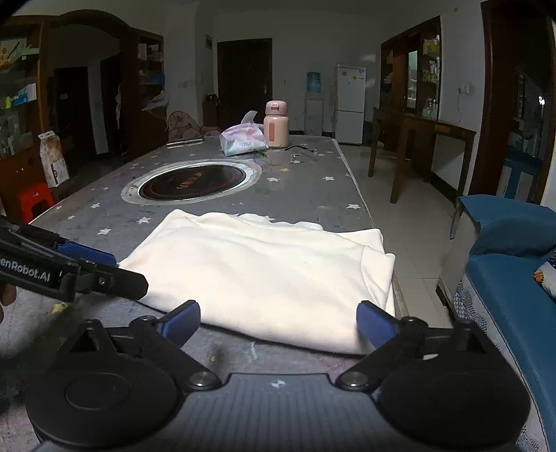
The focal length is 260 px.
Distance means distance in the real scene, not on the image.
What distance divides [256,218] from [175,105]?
4283 mm

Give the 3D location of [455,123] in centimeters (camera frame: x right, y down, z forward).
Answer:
(174.2, -115.4, 190.4)

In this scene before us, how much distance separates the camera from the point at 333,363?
0.166 metres

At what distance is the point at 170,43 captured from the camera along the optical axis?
118.79 inches

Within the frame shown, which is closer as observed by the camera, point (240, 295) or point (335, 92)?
point (240, 295)

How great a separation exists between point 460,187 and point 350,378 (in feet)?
8.534

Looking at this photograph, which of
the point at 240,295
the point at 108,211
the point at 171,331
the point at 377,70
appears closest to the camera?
the point at 171,331

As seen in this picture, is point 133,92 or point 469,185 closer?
point 469,185

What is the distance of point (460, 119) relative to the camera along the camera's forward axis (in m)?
1.789

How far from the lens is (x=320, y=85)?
13.098 feet

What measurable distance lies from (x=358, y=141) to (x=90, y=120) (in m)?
4.976

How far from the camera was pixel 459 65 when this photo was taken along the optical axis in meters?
1.577

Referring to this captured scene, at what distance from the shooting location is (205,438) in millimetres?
36

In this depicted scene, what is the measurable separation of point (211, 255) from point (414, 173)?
10.899 ft

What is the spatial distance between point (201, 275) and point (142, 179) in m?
0.462

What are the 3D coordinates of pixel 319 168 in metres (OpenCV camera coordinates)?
(0.095, -0.163, 0.568)

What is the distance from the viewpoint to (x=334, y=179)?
0.504 metres

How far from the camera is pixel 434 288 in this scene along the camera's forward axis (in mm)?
1165

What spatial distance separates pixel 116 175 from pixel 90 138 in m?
4.601

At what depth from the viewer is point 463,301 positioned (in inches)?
31.52

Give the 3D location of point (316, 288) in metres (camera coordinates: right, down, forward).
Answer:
(0.030, 0.037, 0.199)

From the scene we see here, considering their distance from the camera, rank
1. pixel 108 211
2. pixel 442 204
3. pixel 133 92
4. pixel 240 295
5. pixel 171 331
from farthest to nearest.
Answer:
pixel 133 92 > pixel 442 204 > pixel 108 211 > pixel 240 295 > pixel 171 331

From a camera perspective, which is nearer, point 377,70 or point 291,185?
point 291,185
